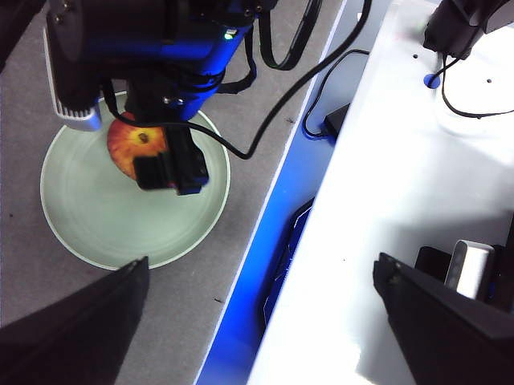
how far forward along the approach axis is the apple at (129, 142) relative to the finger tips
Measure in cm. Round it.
27 centimetres
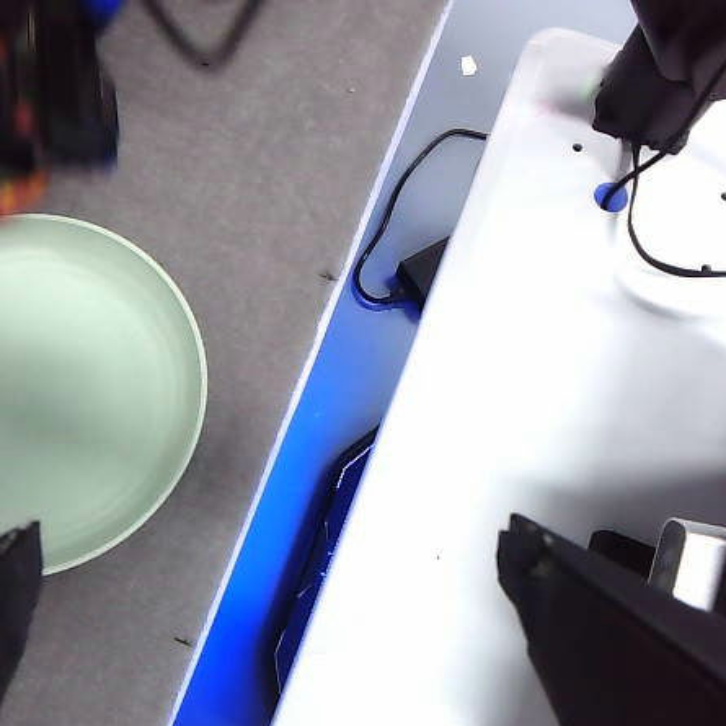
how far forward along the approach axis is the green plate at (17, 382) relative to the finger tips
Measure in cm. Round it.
28 centimetres
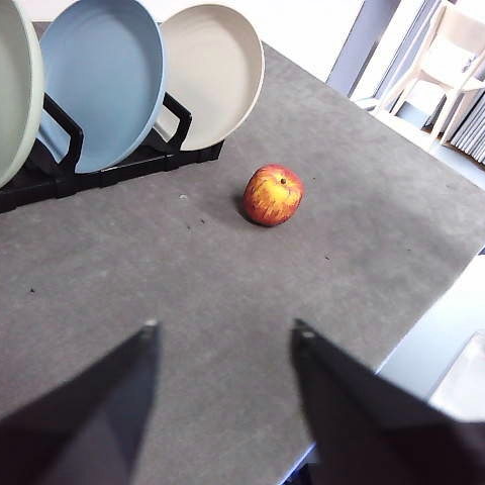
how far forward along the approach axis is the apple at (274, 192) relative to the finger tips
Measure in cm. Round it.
43 centimetres
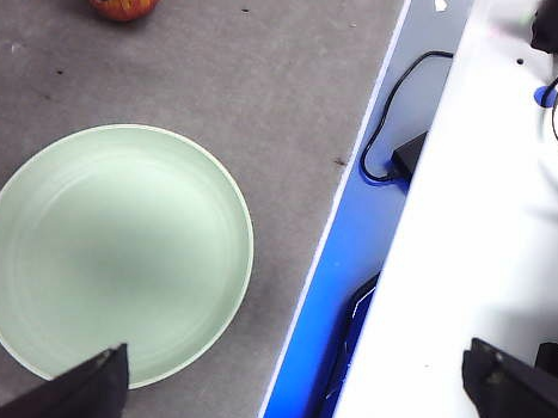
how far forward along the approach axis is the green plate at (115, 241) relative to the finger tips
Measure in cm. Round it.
28 centimetres
